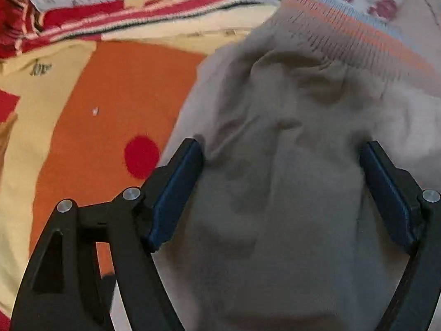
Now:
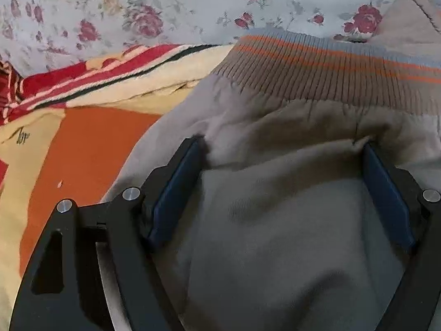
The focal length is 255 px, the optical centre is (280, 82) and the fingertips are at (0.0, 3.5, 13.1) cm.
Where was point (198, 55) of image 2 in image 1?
[247, 9]
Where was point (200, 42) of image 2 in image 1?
out of view
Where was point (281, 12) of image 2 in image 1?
out of view
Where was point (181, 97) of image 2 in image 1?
[227, 41]
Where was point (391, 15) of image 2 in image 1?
[405, 8]
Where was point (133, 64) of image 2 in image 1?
[180, 7]
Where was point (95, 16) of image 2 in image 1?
out of view
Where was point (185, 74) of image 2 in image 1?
[232, 23]
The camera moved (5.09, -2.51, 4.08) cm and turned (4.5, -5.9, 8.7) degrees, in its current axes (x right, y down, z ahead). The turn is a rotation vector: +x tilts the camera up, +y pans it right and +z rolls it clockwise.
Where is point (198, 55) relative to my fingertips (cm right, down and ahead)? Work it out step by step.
Same point in image 1: (247, 9)
Lens distortion: small
Corrected for the turn = (247, 9) rotated by (-4.5, 5.9, -8.7) degrees = (265, 34)
Shift in x = 265 − 198 = 67 px
Pixels from centre = 265 − 280 = -15 px
Depth = (focal length × move right − pixels from centre × move ahead) / shift = (255 × 5.09 − (-15) × 4.08) / 67 = (1297.95 − (-61.2)) / 67 = 1359.15 / 67 = 20.3 cm
Right of the camera ≈ -6.8 cm
Down from the camera ≈ -2.2 cm
Offset = (right, down, depth) − fingertips = (-6.8, -2.2, 20.3) − (0.0, 3.5, 13.1) = (-6.8, -5.7, 7.2) cm
If I closed now, would that point be between the fingertips? no
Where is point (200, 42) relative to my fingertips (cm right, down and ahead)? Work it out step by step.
Same point in image 1: out of view, so can't triangulate
Depth ≈ 20.0 cm
Right of the camera ≈ -6.6 cm
Down from the camera ≈ -3.3 cm
Offset = (right, down, depth) − fingertips = (-6.6, -3.3, 20.0) − (0.0, 3.5, 13.1) = (-6.6, -6.8, 6.9) cm
If I closed now, would that point be between the fingertips? no
